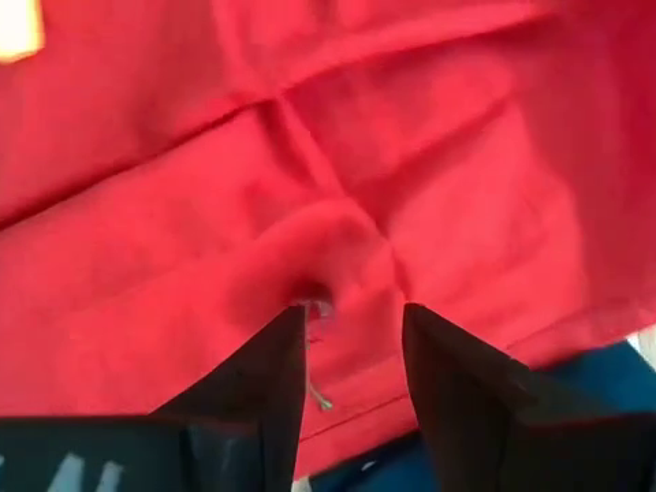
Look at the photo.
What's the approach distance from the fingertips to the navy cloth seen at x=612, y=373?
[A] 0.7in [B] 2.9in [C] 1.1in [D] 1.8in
D
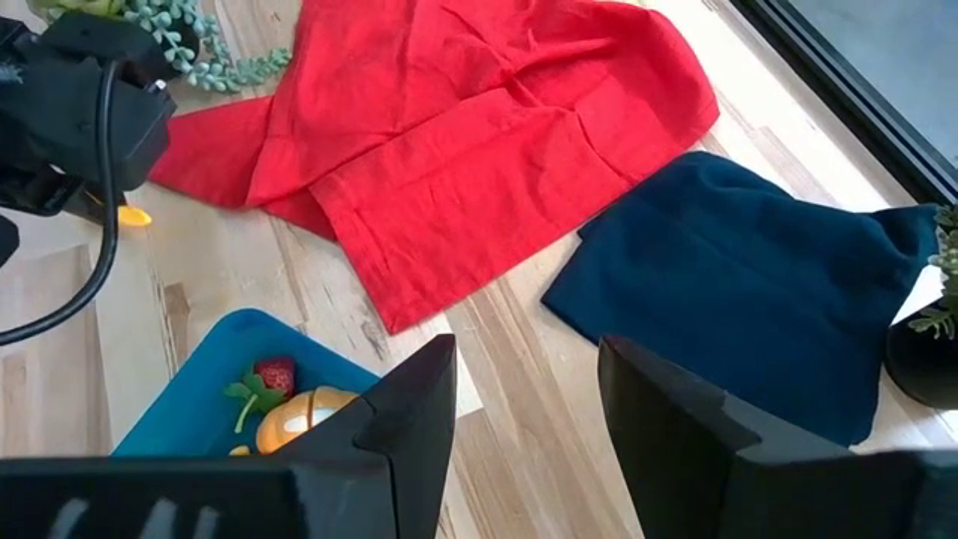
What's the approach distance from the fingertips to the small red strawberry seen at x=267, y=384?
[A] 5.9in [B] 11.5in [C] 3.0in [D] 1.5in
A
